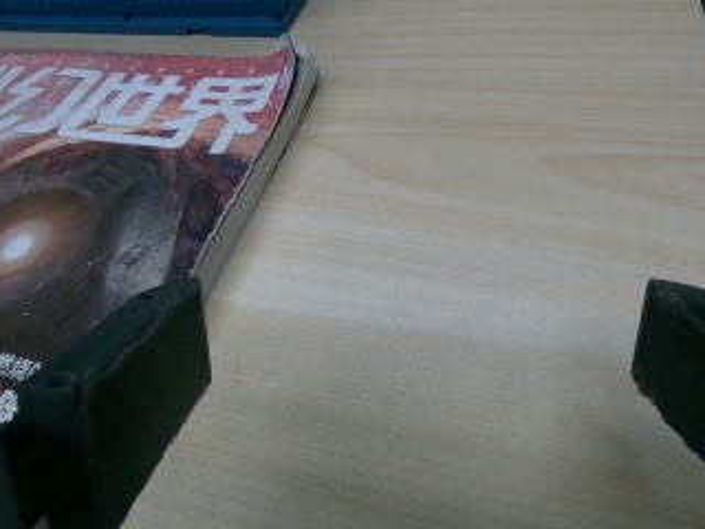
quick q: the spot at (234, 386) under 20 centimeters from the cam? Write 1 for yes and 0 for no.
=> 1
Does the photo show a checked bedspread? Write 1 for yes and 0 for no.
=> 0
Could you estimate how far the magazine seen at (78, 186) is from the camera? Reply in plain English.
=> It's about 17.1 centimeters away.
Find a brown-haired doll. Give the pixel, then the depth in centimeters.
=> I can't answer that: there isn't a brown-haired doll in the photo.
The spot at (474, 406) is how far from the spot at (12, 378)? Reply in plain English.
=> It's about 12.1 centimeters.
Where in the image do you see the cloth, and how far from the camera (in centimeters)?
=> I don't see any cloth in this image.
